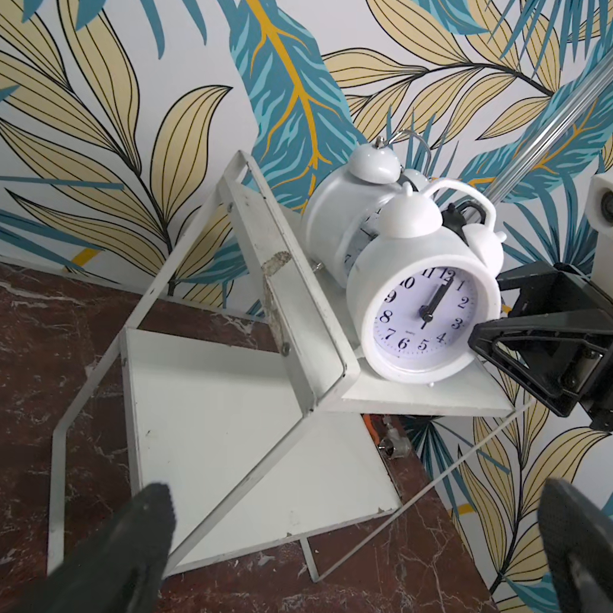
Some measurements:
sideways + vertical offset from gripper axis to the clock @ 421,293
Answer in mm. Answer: 41 millimeters to the right / 35 millimeters down
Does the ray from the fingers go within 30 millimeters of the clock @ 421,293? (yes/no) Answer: No
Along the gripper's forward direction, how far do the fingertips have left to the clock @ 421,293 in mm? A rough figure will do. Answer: About 152 millimeters
